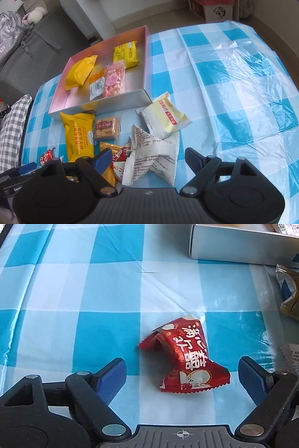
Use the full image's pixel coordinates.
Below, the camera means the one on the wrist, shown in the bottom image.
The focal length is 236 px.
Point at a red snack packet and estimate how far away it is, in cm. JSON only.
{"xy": [186, 357], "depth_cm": 14.7}
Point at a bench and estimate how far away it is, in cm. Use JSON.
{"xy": [88, 263], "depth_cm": 22.0}
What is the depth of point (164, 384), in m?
0.159
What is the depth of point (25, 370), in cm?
15.8
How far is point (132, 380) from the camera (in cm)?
16.9
